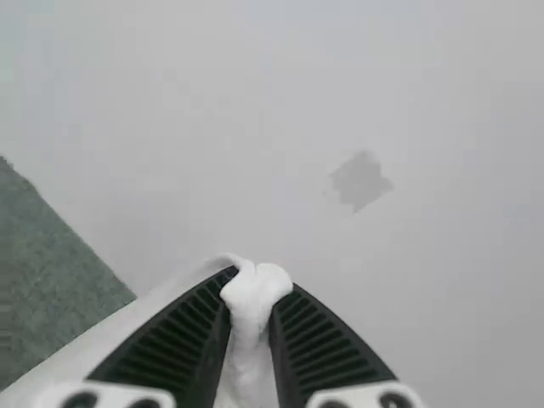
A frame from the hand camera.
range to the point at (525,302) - 0.488 meters
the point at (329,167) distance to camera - 0.478 meters
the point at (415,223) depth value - 0.483 meters
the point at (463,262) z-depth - 0.484 meters
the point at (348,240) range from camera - 0.498 meters
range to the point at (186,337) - 0.095 meters
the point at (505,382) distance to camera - 0.514 meters
